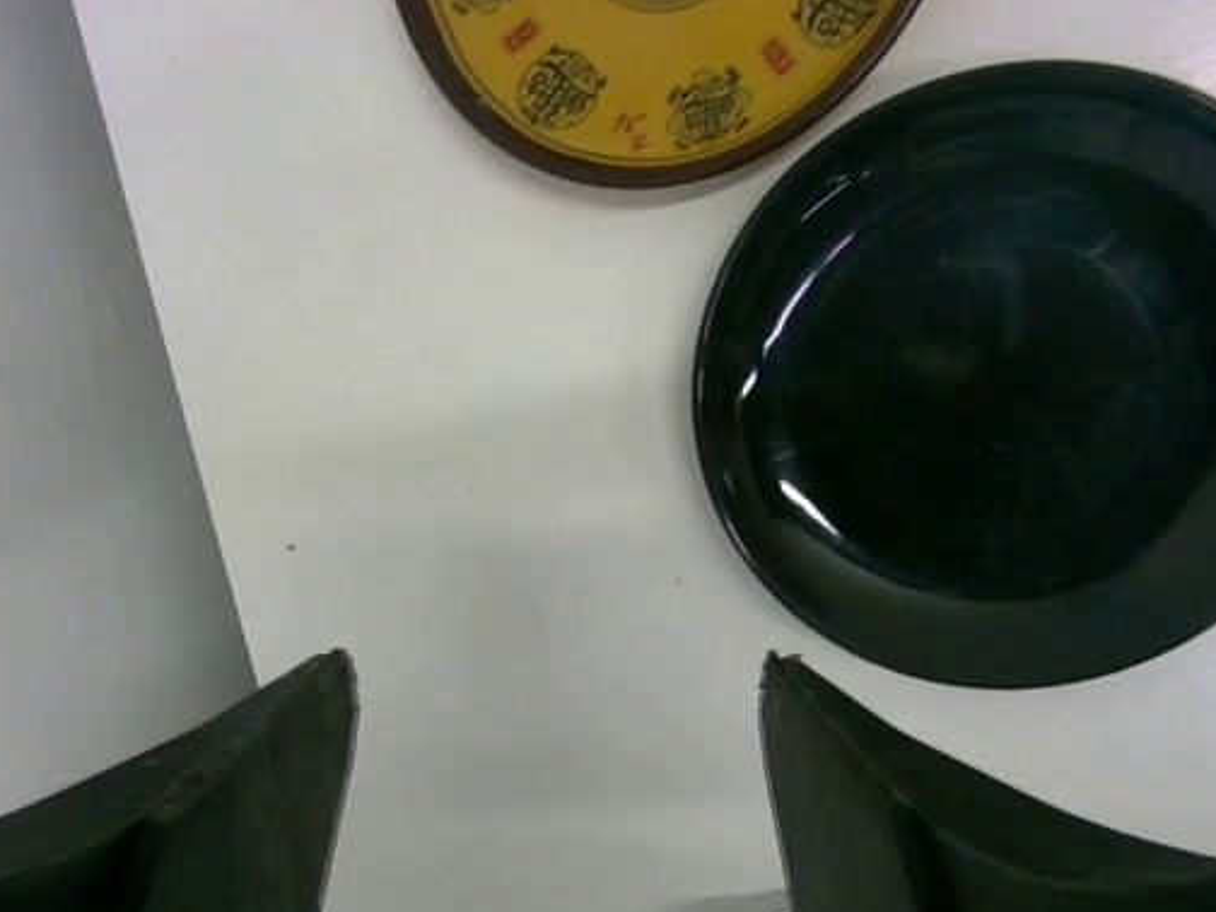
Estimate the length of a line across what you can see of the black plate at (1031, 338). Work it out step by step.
Physical size ≈ 14.8 cm
Edges: (1027, 63), (1027, 684)
Size in the image = 684 - 63 = 621 px
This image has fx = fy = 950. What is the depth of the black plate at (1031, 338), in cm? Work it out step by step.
Distance from the camera = focal length · physical size / size in the image = 950 · 14.8 / 621 = 22.6 cm
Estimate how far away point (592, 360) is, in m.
0.278
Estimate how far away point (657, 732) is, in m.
0.299
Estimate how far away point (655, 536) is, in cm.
28.4
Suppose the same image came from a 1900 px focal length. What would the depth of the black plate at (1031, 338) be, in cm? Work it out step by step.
Distance from the camera = focal length · physical size / size in the image = 1900 · 14.8 / 621 = 45.3 cm
